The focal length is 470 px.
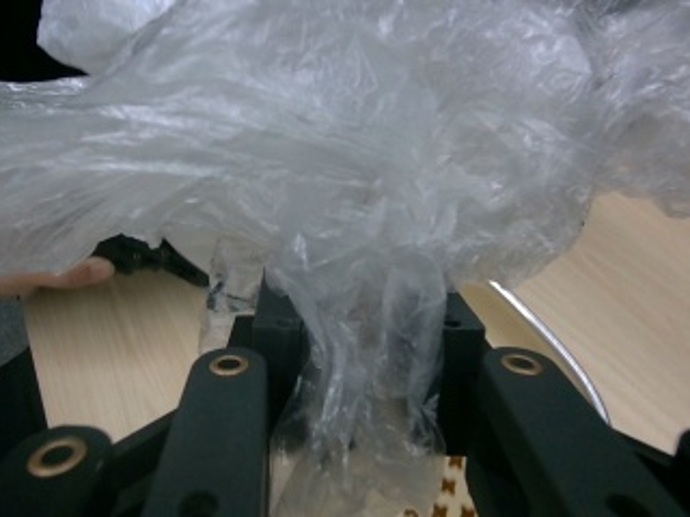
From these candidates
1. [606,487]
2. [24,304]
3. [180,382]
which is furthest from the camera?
[24,304]

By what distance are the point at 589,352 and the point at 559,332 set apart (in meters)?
0.02

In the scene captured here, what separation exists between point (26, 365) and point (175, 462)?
45.6cm

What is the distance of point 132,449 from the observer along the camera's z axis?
2.50 inches

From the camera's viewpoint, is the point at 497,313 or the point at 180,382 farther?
the point at 497,313

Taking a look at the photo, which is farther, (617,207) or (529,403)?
(617,207)

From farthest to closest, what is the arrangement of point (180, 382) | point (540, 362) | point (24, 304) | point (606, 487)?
point (24, 304) > point (180, 382) > point (540, 362) > point (606, 487)

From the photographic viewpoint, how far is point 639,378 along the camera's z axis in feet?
1.12

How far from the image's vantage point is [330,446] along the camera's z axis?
84 millimetres

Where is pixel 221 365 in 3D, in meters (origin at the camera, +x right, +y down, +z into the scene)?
(-0.020, 0.017, 0.074)

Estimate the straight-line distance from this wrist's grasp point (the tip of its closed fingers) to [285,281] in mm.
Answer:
24

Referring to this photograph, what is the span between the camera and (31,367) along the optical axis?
407mm

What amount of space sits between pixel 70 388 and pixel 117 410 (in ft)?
0.14

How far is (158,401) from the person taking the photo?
0.32m

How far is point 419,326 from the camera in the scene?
0.282 ft

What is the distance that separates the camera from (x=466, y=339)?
0.273ft

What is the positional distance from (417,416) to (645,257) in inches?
15.59

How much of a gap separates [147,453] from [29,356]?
1.469ft

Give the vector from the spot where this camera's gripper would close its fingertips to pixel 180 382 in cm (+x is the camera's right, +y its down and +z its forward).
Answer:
(-11.9, 8.3, 21.8)

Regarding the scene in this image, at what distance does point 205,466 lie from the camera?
0.176ft

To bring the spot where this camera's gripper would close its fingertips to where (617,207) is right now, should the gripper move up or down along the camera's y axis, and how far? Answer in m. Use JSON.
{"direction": "up", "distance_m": 0.052}

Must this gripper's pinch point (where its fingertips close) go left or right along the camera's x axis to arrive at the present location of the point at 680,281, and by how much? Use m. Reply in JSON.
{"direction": "right", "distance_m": 0.263}

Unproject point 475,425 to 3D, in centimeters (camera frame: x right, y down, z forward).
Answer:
(2.2, 2.9, 8.2)

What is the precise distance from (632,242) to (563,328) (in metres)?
0.11

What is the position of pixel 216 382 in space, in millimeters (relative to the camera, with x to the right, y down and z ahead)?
(-19, 19, 69)

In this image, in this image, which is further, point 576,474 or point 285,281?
point 285,281

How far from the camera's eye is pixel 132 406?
31.9 cm
